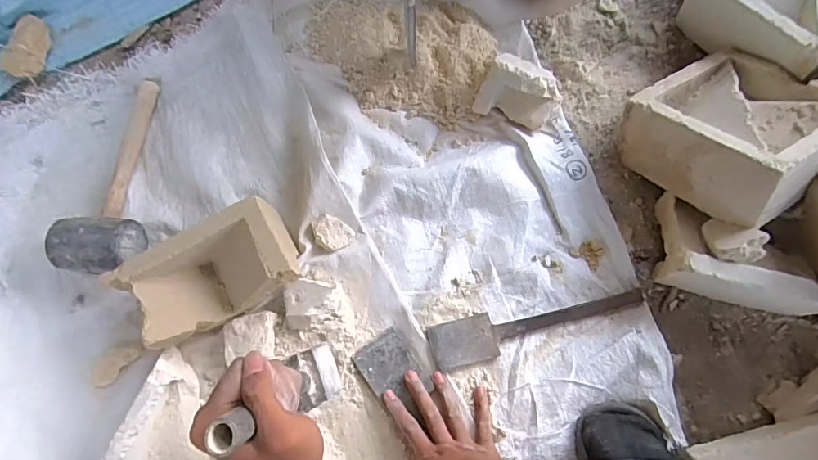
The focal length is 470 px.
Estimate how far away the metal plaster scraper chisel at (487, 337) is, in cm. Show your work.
Edge pixels: (432, 351), (642, 292)
Physical span ≈ 27.5 cm
Apparent span = sqrt((642 - 432)^2 + (351 - 292)^2) = 218 px
Depth = focal length * physical span / apparent span = 470 * 27.5 / 218 = 59.3 cm
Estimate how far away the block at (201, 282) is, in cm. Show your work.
Edge pixels: (141, 330), (297, 249)
Physical span ≈ 21.1 cm
Apparent span = sqrt((297 - 141)^2 + (330 - 249)^2) = 176 px
Depth = focal length * physical span / apparent span = 470 * 21.1 / 176 = 56.3 cm
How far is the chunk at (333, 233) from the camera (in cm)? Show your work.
Edge pixels: (313, 220), (348, 245)
Physical span ≈ 5.6 cm
Apparent span = sqrt((348 - 313)^2 + (245 - 220)^2) = 43 px
Depth = focal length * physical span / apparent span = 470 * 5.6 / 43 = 61.2 cm
